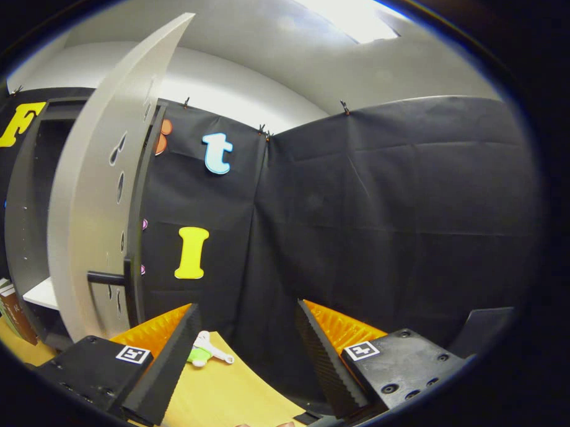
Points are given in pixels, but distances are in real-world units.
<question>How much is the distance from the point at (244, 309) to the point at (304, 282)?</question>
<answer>Looks like 2.1 ft.</answer>
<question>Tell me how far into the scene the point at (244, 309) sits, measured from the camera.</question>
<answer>About 4.4 ft.</answer>
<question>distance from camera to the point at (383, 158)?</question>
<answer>The depth is 2.6 ft.</answer>
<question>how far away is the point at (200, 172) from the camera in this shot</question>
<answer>Maybe 3.9 ft.</answer>
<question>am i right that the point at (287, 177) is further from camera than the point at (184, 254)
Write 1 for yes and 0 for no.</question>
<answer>1</answer>
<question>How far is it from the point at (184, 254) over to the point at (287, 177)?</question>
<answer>Looks like 2.8 ft.</answer>
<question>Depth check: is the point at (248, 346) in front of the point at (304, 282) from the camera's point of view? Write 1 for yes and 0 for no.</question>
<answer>0</answer>
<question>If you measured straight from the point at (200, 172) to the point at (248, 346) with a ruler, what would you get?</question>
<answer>About 5.0 ft.</answer>
